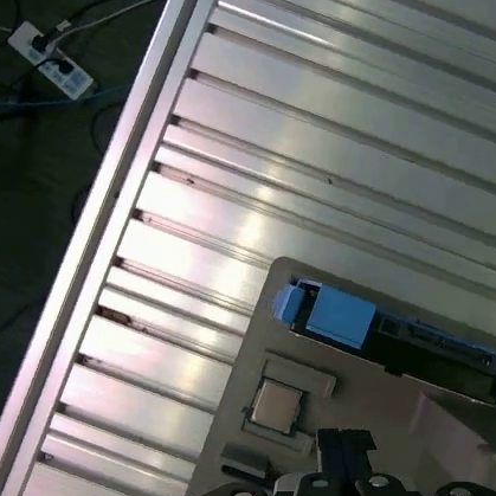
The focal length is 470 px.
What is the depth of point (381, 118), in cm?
37.1
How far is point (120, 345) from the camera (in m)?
0.36
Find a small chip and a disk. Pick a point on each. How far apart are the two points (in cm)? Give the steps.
Small chip: at (277, 404), depth: about 34.5 cm
Disk: at (397, 335), depth: about 21.1 cm
Offset in the image plane: about 9.4 cm
Depth offset = 34.5 - 21.1 = 13.4 cm
Total distance = sqrt(offset in the image plane^2 + depth offset^2) = sqrt(9.4^2 + 13.4^2) = 16.4 cm
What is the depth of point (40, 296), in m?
1.17
